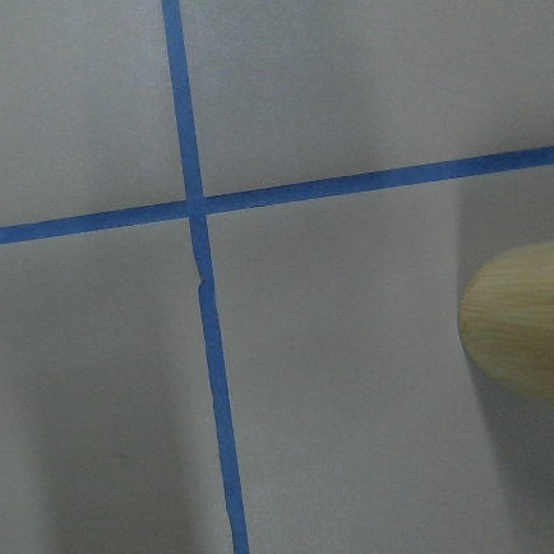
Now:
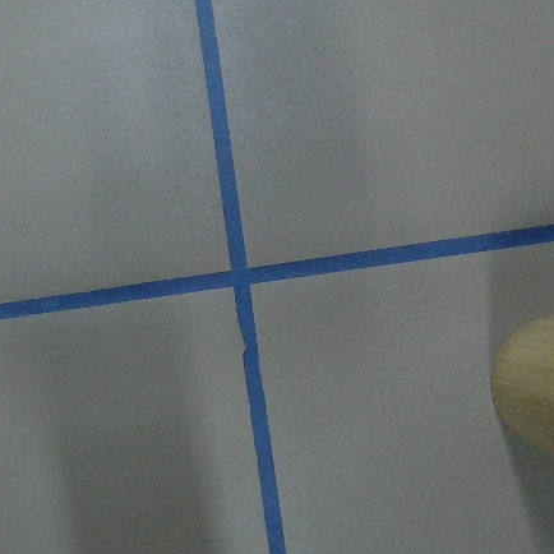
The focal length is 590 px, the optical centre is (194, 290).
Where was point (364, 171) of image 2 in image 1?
[328, 93]
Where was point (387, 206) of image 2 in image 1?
[352, 130]
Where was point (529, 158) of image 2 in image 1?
[504, 78]
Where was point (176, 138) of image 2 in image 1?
[129, 58]
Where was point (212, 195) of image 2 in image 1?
[167, 120]
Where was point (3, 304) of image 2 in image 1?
out of view
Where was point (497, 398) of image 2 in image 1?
[463, 334]
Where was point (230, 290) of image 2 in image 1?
[185, 221]
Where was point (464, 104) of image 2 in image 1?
[435, 19]
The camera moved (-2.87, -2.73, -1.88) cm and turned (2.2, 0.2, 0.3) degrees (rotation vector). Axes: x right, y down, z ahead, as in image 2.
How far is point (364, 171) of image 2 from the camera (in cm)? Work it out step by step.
In image 1: (328, 93)
Lens distortion: small
Corrected for the turn = (328, 93) rotated by (-2.2, -0.2, -0.3) degrees = (323, 117)
Shift in y = 117 − 171 = -54 px
Pixels from centre = 117 − 290 = -173 px
Depth = (focal length × move down − pixels from centre × move ahead) ÷ shift = (590 × (-2.73) − (-173) × (-1.88)) ÷ (-54) = (-1610.7 − 325.24) ÷ (-54) = -1935.94 ÷ (-54) = 35.9 cm
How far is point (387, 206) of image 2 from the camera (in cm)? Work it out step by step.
In image 1: (352, 130)
Lens distortion: small
Corrected for the turn = (352, 130) rotated by (-2.2, -0.2, -0.3) degrees = (348, 153)
Shift in y = 153 − 206 = -53 px
Pixels from centre = 153 − 290 = -137 px
Depth = (focal length × move down − pixels from centre × move ahead) ÷ shift = (590 × (-2.73) − (-137) × (-1.88)) ÷ (-53) = (-1610.7 − 257.56) ÷ (-53) = -1868.26 ÷ (-53) = 35.3 cm
